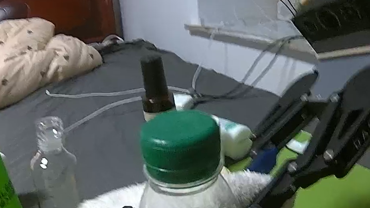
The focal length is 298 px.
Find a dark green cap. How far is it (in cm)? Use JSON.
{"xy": [181, 140], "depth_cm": 10.6}
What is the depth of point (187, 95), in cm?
74.0
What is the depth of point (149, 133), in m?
0.112
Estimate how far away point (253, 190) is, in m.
0.193
